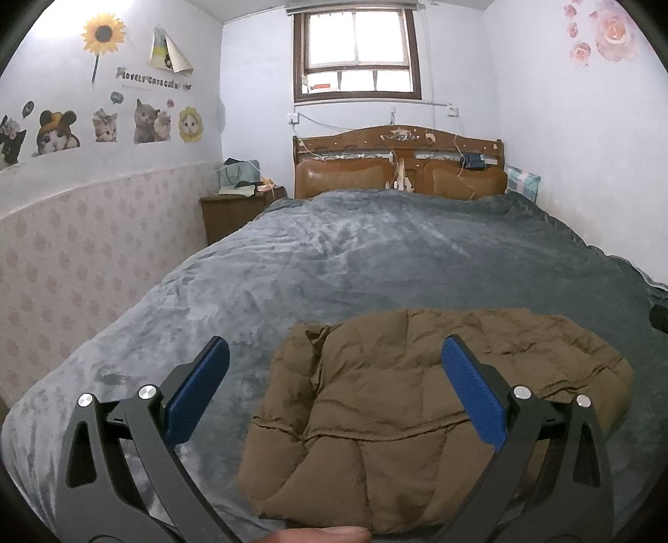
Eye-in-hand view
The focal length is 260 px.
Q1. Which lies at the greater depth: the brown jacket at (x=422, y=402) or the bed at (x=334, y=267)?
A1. the bed

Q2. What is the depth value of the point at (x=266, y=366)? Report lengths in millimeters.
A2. 383 mm

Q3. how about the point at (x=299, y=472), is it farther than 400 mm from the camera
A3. no

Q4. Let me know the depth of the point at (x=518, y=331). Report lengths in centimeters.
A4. 29.3 cm

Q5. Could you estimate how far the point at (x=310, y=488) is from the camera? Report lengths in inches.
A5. 6.1 in

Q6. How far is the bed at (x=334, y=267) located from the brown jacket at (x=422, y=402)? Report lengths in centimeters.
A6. 56.6 cm

